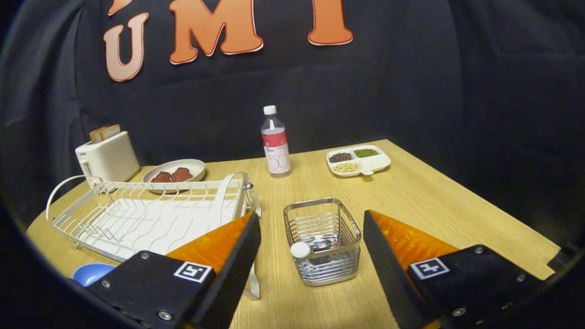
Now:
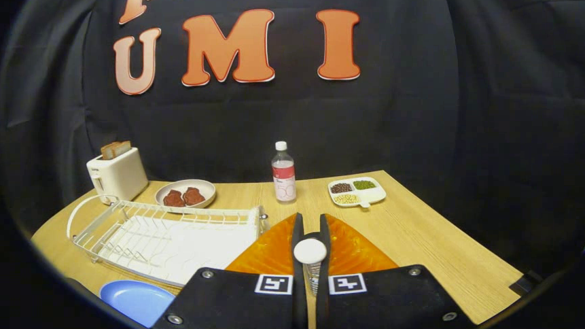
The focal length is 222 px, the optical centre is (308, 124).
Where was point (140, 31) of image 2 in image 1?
[129, 18]
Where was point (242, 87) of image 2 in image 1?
[231, 60]
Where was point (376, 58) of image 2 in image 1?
[369, 23]
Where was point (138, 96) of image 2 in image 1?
[129, 81]
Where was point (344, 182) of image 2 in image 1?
[344, 151]
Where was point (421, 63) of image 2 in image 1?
[416, 27]
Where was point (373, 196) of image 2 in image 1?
[376, 163]
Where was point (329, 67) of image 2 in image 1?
[320, 33]
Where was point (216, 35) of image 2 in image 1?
[202, 11]
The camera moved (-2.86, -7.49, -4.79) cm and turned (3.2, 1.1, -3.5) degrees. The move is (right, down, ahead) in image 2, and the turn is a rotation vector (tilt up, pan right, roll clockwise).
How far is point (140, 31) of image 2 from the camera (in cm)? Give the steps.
Same point in image 1: (129, 18)
Lens distortion: too large to triangulate
Estimated depth ~ 65.5 cm
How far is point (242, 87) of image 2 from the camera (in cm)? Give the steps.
Same point in image 1: (231, 60)
Lens distortion: too large to triangulate
Estimated depth ~ 73.8 cm
